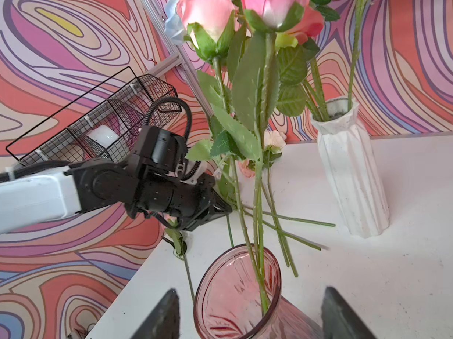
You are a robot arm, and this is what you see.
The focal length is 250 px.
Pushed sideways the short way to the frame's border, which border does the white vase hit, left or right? right
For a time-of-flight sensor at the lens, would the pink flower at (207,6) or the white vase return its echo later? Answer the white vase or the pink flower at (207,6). the white vase
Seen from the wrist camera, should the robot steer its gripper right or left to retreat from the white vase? left
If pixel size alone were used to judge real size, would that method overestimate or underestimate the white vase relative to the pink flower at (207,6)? underestimate
